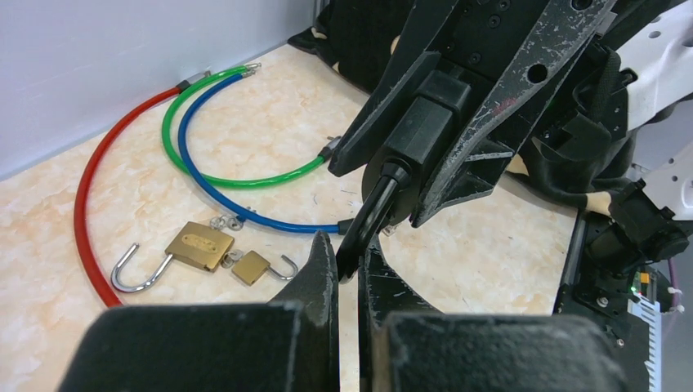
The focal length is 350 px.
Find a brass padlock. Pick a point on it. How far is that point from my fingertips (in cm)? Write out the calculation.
Where the fingertips would meet: at (352, 242), depth ≈ 14.9 cm
Brass padlock: at (200, 245), depth ≈ 43.9 cm
Ahead = object depth - fingertip depth = 43.9 - 14.9 = 29.0 cm
Right of the fingertips ≈ -18.9 cm
Down from the fingertips ≈ 4.2 cm
Total distance = sqrt(ahead^2 + right^2 + down^2) = sqrt(29.0^2 + (-18.9)^2 + 4.2^2) = 34.9 cm
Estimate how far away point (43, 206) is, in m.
0.456
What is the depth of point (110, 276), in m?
0.411
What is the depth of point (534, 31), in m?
0.144
